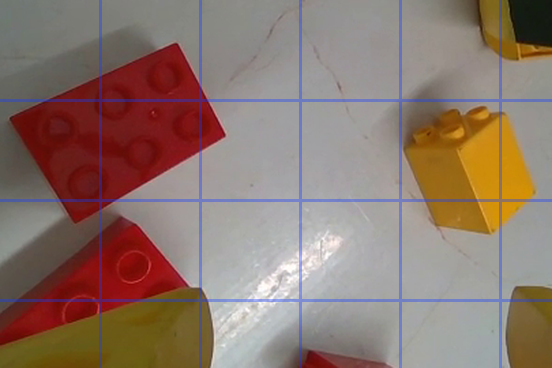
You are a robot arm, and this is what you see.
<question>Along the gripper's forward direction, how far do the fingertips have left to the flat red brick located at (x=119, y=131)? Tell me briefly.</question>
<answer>6 cm or so.</answer>
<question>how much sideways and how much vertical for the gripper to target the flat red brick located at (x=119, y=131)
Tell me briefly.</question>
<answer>Correction is 6 cm to the left and 1 cm up.</answer>
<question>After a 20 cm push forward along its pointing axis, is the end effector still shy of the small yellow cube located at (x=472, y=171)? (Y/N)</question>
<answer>N.</answer>
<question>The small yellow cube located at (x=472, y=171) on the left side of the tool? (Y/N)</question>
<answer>N.</answer>
